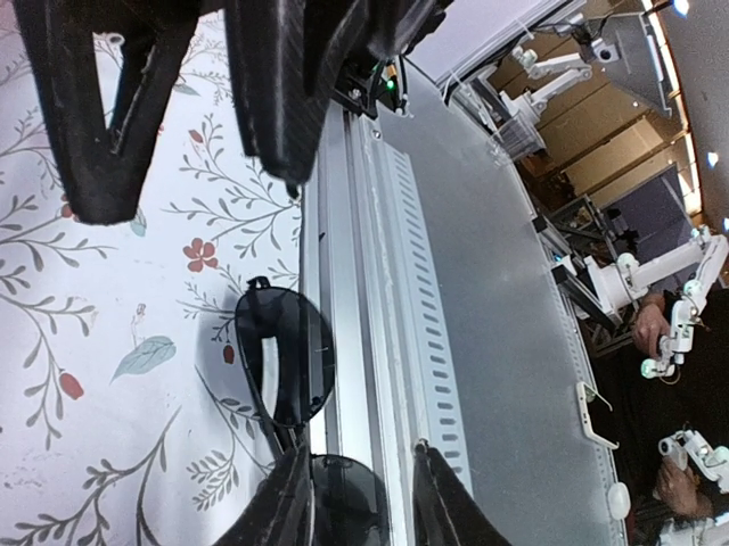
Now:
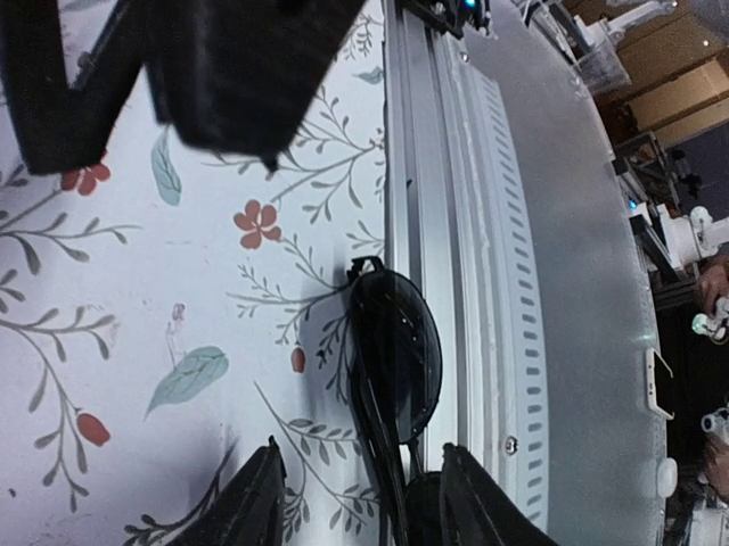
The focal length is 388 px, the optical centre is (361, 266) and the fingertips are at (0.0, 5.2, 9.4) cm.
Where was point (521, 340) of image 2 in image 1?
[428, 362]
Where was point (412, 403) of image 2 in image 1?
[306, 397]
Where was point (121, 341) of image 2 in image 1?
[98, 325]
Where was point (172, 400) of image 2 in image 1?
[132, 372]
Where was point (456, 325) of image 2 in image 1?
[363, 345]
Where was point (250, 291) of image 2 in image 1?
[193, 301]
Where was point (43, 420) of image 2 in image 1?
[34, 374]
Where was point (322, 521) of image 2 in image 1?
[250, 487]
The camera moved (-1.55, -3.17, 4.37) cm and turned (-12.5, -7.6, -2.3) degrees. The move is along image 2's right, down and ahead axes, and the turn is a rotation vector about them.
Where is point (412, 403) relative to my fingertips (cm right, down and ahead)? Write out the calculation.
In image 1: (306, 397)
Lens distortion: small
With the camera's turn undone = (306, 397) rotated by (12.5, 7.6, 2.3) degrees = (356, 306)
Disparity in y = 306 - 403 = -97 px
Pixels from centre = 306 - 266 = 40 px
Depth = (focal length * move down - pixels from centre * move ahead) / disparity = (388 * (-3.17) - 40 * 4.37) / (-97) = (-1229.96 - 174.8) / (-97) = -1404.76 / (-97) = 14.5 cm
Right of the camera ≈ 2.0 cm
Down from the camera ≈ 5.3 cm
Offset = (right, down, depth) - fingertips = (2.0, 5.3, 14.5) - (0.0, 5.2, 9.4) = (2.0, 0.1, 5.1) cm
Between the fingers? no
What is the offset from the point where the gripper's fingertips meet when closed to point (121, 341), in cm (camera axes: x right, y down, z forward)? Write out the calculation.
In image 1: (98, 325)
Lens distortion: large, but it has little effect on this depth
With the camera's turn undone = (98, 325) rotated by (12.5, 7.6, 2.3) degrees = (168, 230)
Disparity in y = 230 - 341 = -111 px
Pixels from centre = 230 - 266 = -36 px
Depth = (focal length * move down - pixels from centre * move ahead) / disparity = (388 * (-3.17) - (-36) * 4.37) / (-111) = (-1229.96 - (-157.32)) / (-111) = -1072.64 / (-111) = 9.7 cm
Right of the camera ≈ -6.9 cm
Down from the camera ≈ 2.2 cm
Offset = (right, down, depth) - fingertips = (-6.9, 2.2, 9.7) - (0.0, 5.2, 9.4) = (-6.9, -3.0, 0.3) cm
Between the fingers? no
